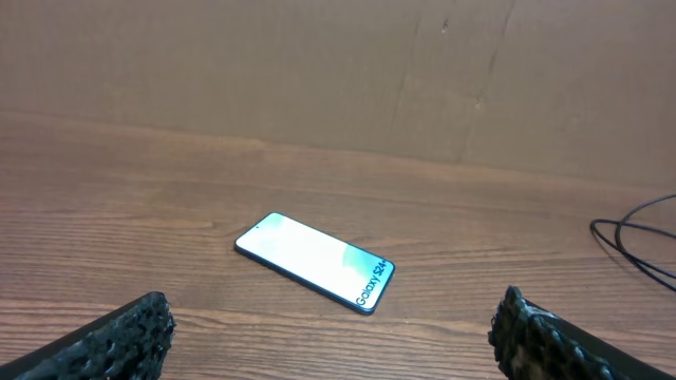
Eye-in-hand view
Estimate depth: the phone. Close to 342 millimetres.
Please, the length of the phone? 156 millimetres end to end.
